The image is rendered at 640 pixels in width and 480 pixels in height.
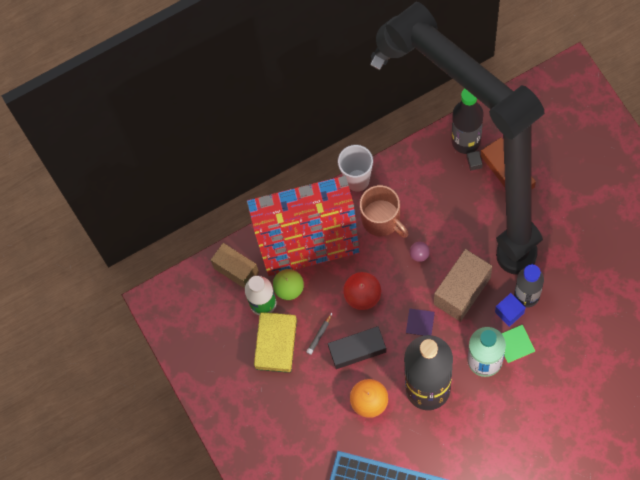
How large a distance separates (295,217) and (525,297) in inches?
19.34

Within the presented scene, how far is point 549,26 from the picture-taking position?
3.976 m

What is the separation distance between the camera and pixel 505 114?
251.1cm

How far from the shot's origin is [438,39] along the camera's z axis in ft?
8.672

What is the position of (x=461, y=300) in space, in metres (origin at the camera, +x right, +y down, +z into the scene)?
(0.272, 0.116, 3.016)

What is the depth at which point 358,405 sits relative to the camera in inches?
117.60

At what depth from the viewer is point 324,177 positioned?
3883 millimetres

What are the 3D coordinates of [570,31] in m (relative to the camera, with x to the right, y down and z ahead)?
(0.633, -0.527, 3.968)

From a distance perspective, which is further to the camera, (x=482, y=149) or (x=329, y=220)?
(x=482, y=149)

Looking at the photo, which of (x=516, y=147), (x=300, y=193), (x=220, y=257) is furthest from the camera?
(x=220, y=257)

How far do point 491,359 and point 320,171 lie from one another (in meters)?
1.079

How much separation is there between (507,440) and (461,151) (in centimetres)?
59.7

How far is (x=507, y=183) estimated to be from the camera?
2762 mm

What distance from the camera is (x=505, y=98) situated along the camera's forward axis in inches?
99.81

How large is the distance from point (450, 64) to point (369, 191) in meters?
0.544

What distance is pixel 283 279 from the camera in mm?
3078

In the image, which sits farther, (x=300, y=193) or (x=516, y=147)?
(x=300, y=193)
